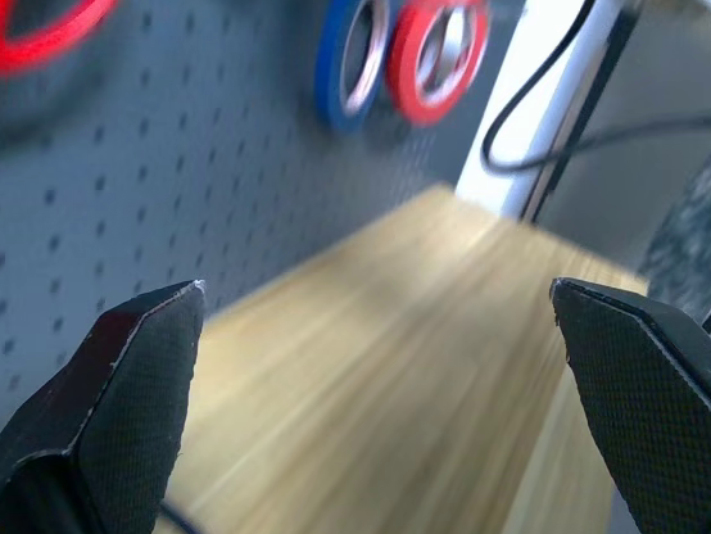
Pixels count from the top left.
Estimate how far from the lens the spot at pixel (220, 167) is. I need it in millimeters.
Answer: 295
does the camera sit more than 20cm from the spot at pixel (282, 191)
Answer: yes
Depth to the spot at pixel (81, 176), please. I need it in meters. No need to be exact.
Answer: 0.22
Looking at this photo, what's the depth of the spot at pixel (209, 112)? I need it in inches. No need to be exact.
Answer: 11
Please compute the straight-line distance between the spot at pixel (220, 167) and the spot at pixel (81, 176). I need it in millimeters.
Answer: 88
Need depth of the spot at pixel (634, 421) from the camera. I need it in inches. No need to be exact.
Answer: 3
